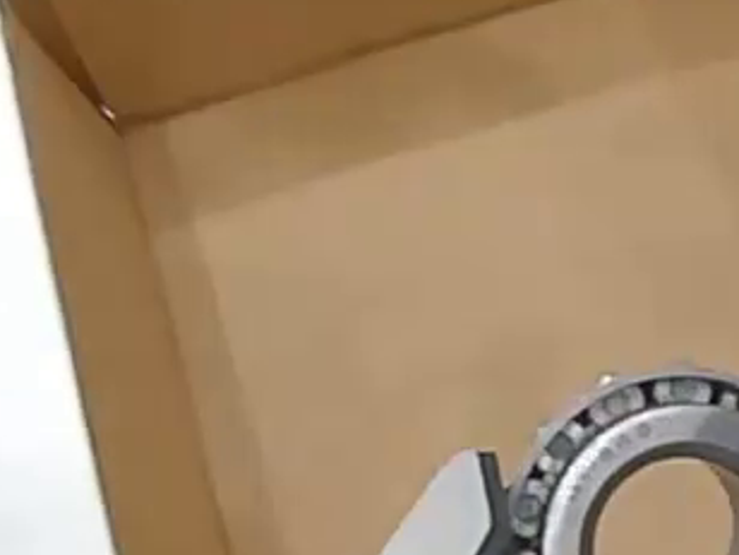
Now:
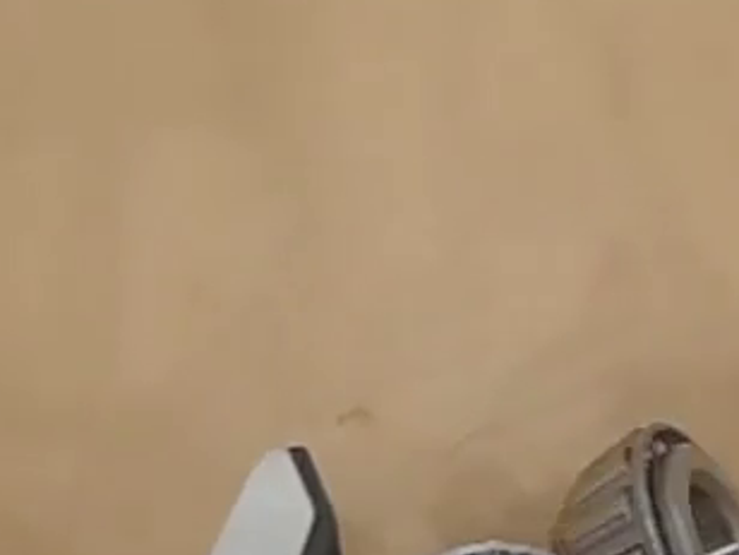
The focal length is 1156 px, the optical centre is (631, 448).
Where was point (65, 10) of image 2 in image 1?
[411, 367]
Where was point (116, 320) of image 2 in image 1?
hidden
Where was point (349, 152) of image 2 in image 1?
hidden
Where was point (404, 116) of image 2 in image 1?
hidden
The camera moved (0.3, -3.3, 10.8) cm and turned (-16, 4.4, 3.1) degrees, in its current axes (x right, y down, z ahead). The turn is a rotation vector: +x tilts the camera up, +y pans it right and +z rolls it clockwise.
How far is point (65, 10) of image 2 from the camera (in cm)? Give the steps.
Match in image 1: (411, 367)
Lens distortion: too large to triangulate
Estimated depth: about 17.4 cm
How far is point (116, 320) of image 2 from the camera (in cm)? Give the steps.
Match in image 1: hidden, so can't triangulate
Estimated depth: about 17.0 cm
